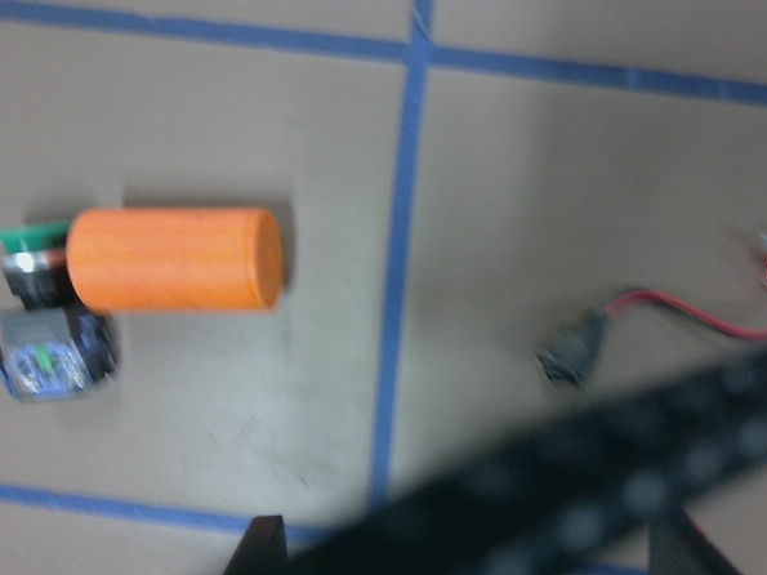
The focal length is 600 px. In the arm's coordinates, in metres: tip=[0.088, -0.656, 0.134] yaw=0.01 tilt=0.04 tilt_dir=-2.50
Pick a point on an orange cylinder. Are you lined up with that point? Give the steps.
Orange cylinder: pixel (135, 258)
Where the gripper would land: (450, 390)
Error right in the image ≈ -0.137 m
Error up in the image ≈ 0.069 m
Image right, in the arm's axes = (cos(yaw), sin(yaw)) = (cos(0.01), sin(0.01)) = (1.000, 0.010)
Image up, in the arm's axes = (-sin(yaw), cos(yaw)) = (-0.010, 1.000)
Move = error right * image right + error up * image up = -0.137 * (1.000, 0.010) + 0.069 * (-0.010, 1.000) = (-0.138, 0.068) m
New position = tip + move = (0.088, -0.656) + (-0.138, 0.068) = (-0.050, -0.588) m
Length of the move = sqrt((-0.138)^2 + 0.068^2) = 0.154 m
Lined up (within 0.02 m)? 0.154 >= 0.02, so no
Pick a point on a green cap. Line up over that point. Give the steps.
Green cap: pixel (41, 237)
Where the gripper would land: (450, 390)
Error right in the image ≈ -0.194 m
Error up in the image ≈ 0.079 m
Image right, in the arm's axes = (cos(yaw), sin(yaw)) = (cos(0.01), sin(0.01)) = (1.000, 0.010)
Image up, in the arm's axes = (-sin(yaw), cos(yaw)) = (-0.010, 1.000)
Move = error right * image right + error up * image up = -0.194 * (1.000, 0.010) + 0.079 * (-0.010, 1.000) = (-0.195, 0.077) m
New position = tip + move = (0.088, -0.656) + (-0.195, 0.077) = (-0.107, -0.579) m
Length of the move = sqrt((-0.195)^2 + 0.077^2) = 0.210 m
Already lined up (within 0.02 m)? 0.210 >= 0.02, so no
